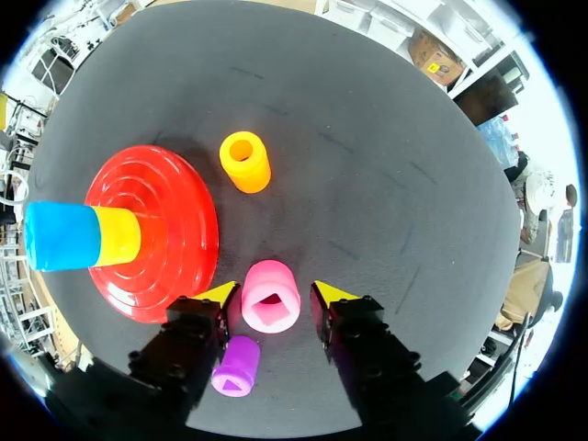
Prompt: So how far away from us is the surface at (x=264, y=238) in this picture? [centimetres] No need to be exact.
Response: 15

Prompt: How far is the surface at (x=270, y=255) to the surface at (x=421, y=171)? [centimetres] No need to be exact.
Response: 17

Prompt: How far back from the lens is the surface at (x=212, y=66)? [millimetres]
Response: 160

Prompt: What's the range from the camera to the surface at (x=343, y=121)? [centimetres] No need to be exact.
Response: 16

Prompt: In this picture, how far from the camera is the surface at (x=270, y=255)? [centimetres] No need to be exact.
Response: 15

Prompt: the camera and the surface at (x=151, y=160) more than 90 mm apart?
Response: yes

